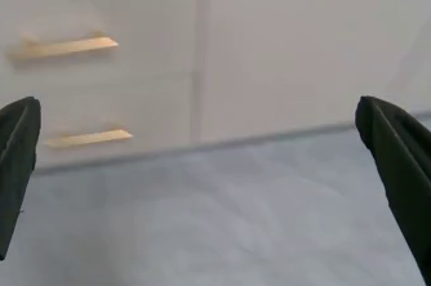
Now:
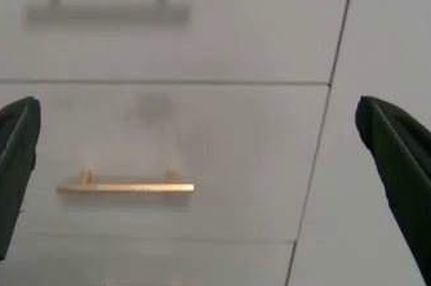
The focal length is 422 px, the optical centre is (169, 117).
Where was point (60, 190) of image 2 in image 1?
[8, 56]
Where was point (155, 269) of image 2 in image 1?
[95, 111]
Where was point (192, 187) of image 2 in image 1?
[116, 43]
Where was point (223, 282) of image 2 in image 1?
[148, 112]
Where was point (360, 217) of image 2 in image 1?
[239, 46]
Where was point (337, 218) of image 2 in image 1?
[222, 49]
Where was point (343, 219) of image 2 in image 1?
[227, 49]
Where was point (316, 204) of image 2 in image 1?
[206, 40]
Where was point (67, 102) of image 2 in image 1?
out of view
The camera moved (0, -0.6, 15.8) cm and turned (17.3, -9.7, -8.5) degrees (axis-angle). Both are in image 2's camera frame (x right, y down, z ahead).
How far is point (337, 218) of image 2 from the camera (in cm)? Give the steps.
Match in image 1: (222, 49)
Lens distortion: small
With the camera's turn undone = (222, 49) rotated by (-17.3, 9.7, 8.5) degrees = (297, 192)
Disparity in x = 297 - 337 = -40 px
Pixels from centre = 297 - 169 = 128 px
Depth = (focal length * move right - pixels from centre * move ahead) / disparity = (422 * 0 - 128 * 15.8) / (-40) = (0 - 2022.4) / (-40) = -2022.4 / (-40) = 50.6 cm
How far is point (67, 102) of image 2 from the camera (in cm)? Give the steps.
Match in image 1: out of view, so can't triangulate
Estimated depth ~ 41.4 cm
